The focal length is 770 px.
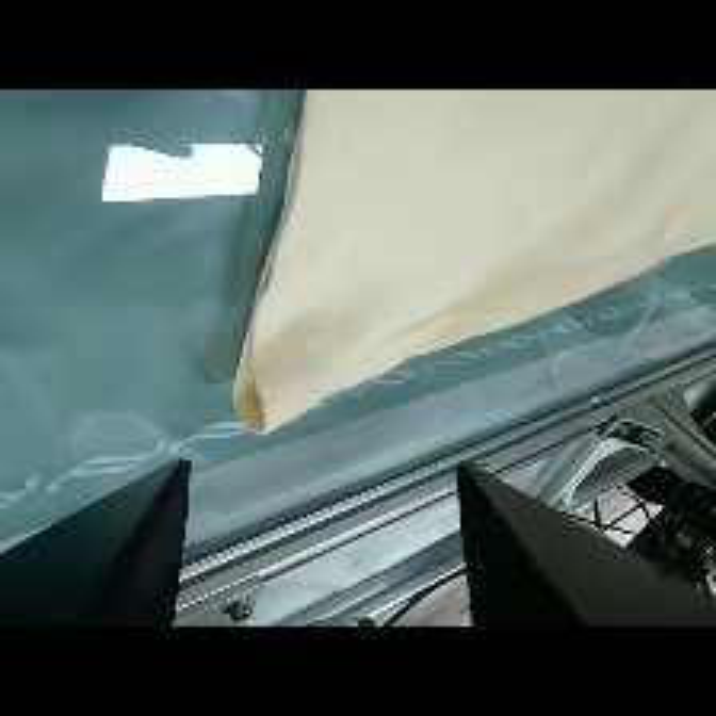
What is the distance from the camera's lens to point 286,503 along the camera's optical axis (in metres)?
0.29

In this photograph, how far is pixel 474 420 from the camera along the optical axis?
0.35 meters

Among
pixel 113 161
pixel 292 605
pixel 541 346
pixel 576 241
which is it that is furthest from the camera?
pixel 292 605

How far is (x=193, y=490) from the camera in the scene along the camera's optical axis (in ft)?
0.81

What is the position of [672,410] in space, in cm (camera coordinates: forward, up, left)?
(45.6, -2.4, -20.2)

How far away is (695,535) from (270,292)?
33.8 cm

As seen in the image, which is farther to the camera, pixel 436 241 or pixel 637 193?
pixel 637 193

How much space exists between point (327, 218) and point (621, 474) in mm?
490

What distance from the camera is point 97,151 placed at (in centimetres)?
14.2

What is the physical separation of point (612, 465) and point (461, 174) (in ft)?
1.45

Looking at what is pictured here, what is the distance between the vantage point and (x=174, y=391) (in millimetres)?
205

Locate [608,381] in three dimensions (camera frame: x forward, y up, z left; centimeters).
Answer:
(43.1, -0.6, -15.4)

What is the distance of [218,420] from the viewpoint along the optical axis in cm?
22.7

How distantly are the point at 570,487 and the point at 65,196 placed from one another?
1.463 feet

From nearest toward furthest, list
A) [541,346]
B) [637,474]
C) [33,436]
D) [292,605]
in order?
[33,436], [541,346], [292,605], [637,474]

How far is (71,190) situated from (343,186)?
0.07 m

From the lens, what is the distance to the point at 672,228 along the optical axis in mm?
324

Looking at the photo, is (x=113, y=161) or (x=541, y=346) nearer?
(x=113, y=161)

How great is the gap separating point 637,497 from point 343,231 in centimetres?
56.8

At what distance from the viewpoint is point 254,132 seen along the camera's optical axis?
16.0 centimetres

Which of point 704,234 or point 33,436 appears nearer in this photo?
point 33,436

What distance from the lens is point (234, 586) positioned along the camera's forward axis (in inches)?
12.29

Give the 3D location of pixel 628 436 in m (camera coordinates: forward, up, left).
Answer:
(0.443, -0.038, -0.170)
